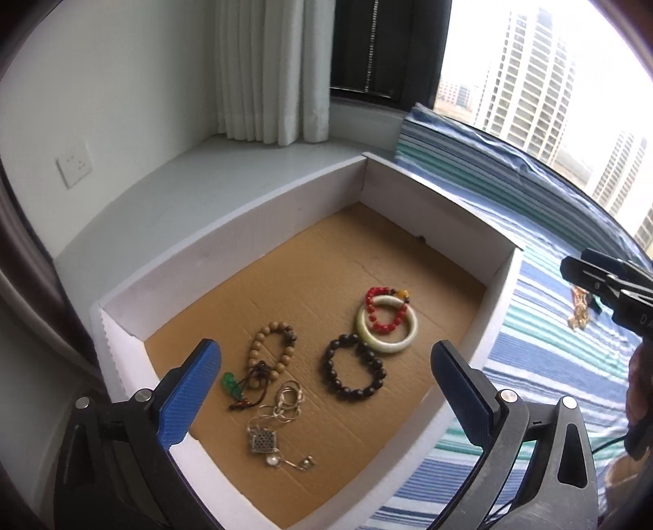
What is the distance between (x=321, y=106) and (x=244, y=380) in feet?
2.214

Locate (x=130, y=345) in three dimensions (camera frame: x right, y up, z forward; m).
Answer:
(-0.229, -0.090, 0.223)

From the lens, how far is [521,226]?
0.488m

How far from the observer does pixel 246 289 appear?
33.3 cm

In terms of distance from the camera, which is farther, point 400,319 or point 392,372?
point 400,319

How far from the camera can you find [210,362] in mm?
98

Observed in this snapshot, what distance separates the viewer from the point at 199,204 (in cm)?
46.6

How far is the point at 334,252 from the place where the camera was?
385 millimetres

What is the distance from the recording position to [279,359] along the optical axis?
27.1 cm

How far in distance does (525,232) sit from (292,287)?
57.3 cm

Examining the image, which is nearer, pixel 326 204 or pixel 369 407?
pixel 369 407

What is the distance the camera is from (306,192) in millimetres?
356

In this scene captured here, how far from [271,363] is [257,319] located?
0.063m

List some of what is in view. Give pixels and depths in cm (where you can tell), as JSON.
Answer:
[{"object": "box", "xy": [229, 240], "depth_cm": 30.2}, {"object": "red bead bracelet", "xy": [385, 310]}]

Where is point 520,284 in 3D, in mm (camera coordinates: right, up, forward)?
(371, -27, 369)

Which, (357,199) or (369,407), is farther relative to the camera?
(357,199)

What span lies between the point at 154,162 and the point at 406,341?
0.768m

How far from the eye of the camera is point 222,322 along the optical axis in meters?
0.298
